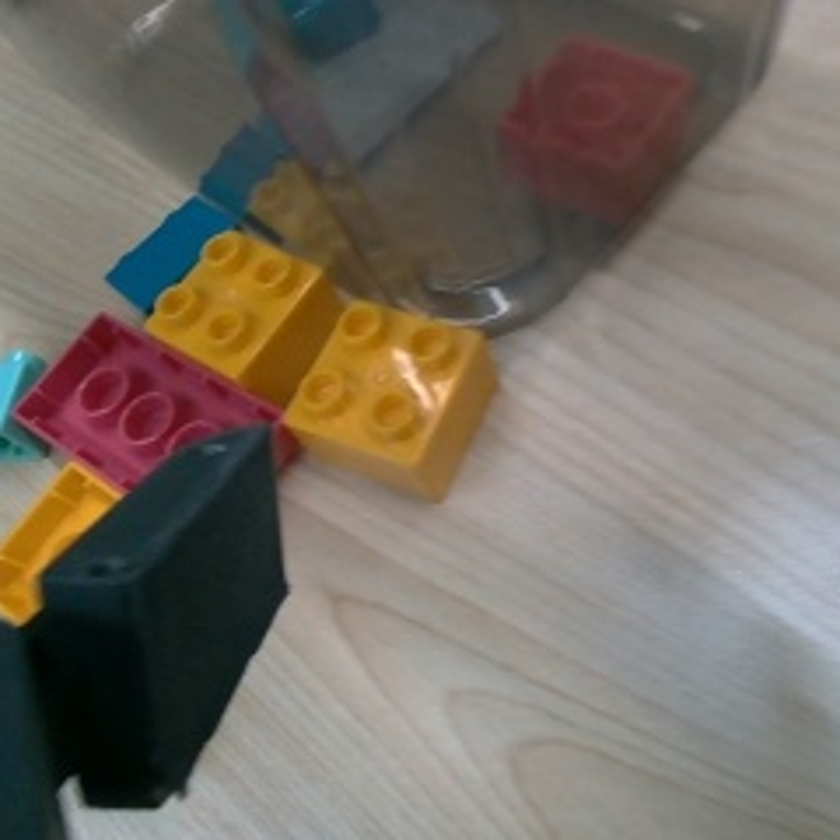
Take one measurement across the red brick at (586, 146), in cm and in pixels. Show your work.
Physical span: about 2.9 cm
Endpoints: (564, 205), (626, 45)
Span in the image = sqrt((626 - 564)^2 + (205 - 45)^2) = 172 px
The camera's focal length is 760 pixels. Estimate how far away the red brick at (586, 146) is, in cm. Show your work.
Depth = focal length * physical span / span in the image = 760 * 2.9 / 172 = 12.8 cm
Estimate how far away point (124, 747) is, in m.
0.066
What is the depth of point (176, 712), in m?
0.070
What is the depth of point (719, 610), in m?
0.136
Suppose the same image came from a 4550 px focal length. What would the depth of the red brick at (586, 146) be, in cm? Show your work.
Depth = focal length * physical span / span in the image = 4550 * 2.9 / 172 = 76.7 cm
